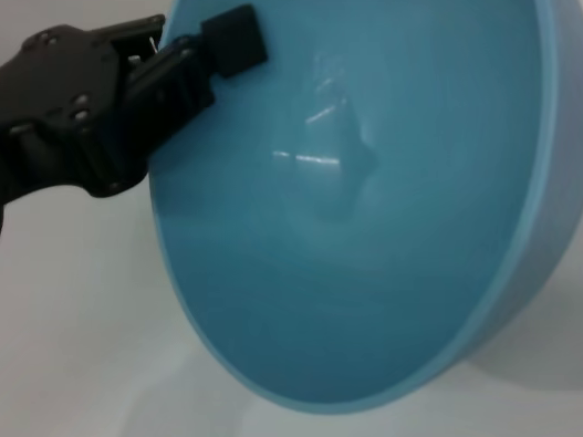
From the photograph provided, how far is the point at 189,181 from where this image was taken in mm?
325

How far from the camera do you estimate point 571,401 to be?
28.9 centimetres

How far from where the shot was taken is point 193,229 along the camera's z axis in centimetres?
32.5

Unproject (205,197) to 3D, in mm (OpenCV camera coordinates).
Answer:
(-42, -10, 328)

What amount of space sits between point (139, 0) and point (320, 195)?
0.325 meters

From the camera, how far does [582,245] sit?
304mm

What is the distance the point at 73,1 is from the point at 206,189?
1.143 ft

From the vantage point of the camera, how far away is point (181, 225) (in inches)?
12.74

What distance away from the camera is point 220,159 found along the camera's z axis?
1.079ft

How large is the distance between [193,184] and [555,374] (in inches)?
7.45

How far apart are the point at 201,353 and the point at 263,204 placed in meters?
0.152

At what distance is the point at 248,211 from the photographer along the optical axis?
13.04 inches

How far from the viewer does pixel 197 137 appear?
0.323m

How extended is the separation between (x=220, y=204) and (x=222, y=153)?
0.025 m

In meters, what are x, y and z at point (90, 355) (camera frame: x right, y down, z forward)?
(-0.152, 0.104, 0.514)

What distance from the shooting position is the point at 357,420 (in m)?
0.353

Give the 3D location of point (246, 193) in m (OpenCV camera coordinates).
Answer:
(-0.022, -0.013, 0.332)
